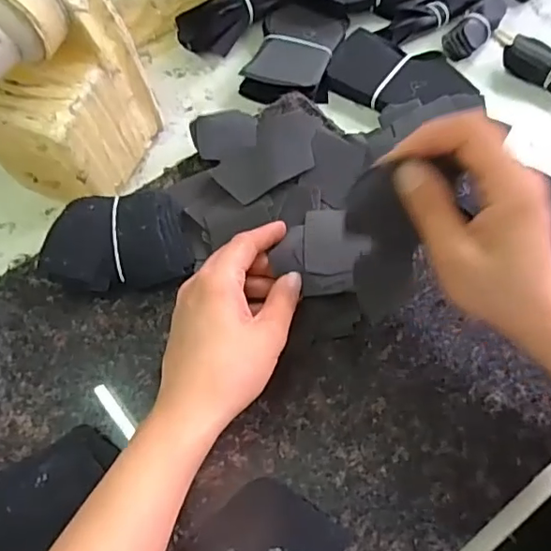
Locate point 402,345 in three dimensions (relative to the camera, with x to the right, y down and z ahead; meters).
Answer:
(0.092, 0.051, 0.396)

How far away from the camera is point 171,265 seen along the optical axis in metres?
0.407

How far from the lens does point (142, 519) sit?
0.269 m

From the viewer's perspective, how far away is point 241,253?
0.346m

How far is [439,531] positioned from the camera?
342 mm

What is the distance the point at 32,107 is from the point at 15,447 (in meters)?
0.239

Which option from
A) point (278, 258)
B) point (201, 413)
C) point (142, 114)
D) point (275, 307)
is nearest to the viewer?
point (201, 413)

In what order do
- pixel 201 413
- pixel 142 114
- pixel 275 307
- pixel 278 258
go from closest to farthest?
1. pixel 201 413
2. pixel 275 307
3. pixel 278 258
4. pixel 142 114

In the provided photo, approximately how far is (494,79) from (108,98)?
355mm

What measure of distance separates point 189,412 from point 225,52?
389 millimetres

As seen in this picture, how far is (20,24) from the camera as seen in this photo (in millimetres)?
346

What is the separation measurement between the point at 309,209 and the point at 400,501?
21.0 centimetres

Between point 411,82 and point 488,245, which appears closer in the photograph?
point 488,245

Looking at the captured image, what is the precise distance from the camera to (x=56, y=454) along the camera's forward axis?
35.8cm

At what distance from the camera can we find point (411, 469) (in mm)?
360

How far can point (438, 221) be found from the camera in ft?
0.994

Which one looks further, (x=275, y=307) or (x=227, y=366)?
(x=275, y=307)

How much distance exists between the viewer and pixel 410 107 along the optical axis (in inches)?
18.17

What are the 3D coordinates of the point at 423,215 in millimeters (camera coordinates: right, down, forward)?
(82, -34, 306)

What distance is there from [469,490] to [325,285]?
0.162 meters

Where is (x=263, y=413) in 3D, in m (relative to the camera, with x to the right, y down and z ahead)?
(-0.008, 0.096, 0.380)

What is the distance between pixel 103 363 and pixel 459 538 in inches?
10.54

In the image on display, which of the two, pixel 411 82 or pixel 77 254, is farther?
pixel 411 82
